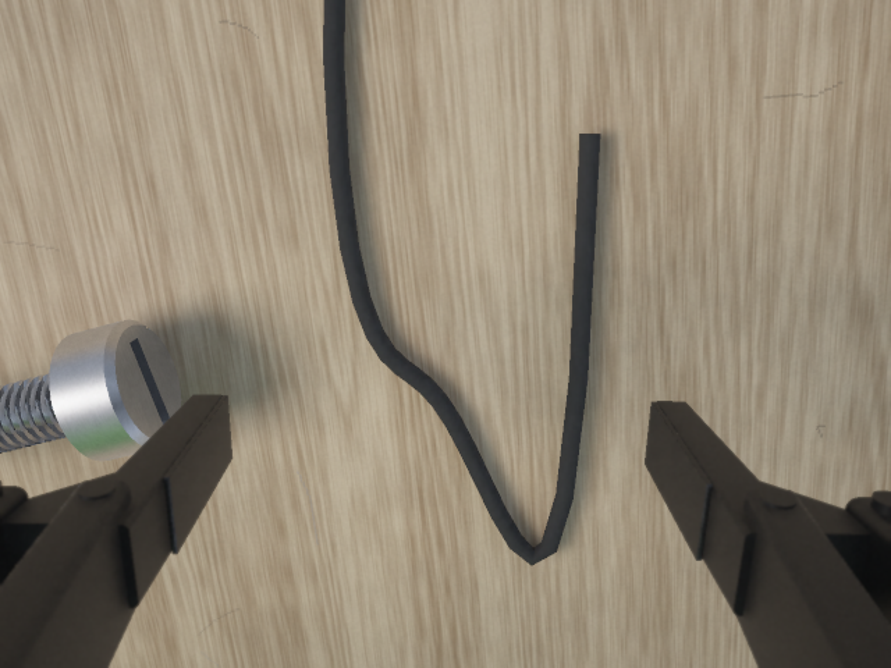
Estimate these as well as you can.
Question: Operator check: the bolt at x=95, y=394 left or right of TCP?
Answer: Left for the bolt at x=95, y=394.

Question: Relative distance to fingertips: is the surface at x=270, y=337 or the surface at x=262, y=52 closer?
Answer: The nearer one: the surface at x=270, y=337.

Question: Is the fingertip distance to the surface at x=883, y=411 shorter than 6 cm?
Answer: nope

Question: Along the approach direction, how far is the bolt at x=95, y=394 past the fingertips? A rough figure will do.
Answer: Something like 2 cm.

